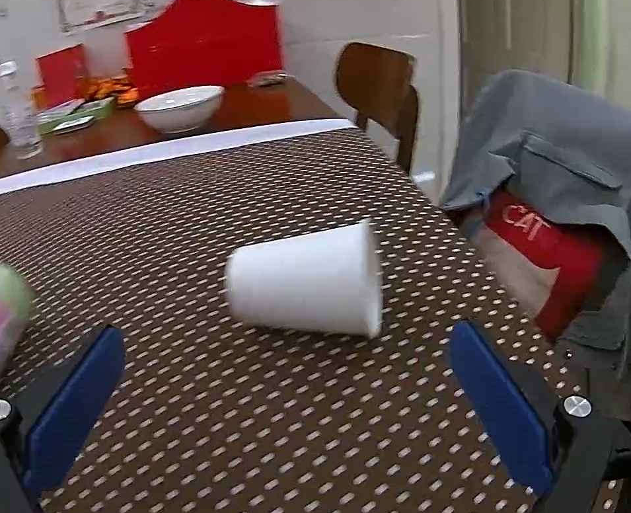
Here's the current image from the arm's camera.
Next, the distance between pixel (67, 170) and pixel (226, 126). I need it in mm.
288 mm
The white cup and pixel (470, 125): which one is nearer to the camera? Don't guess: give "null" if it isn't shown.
the white cup
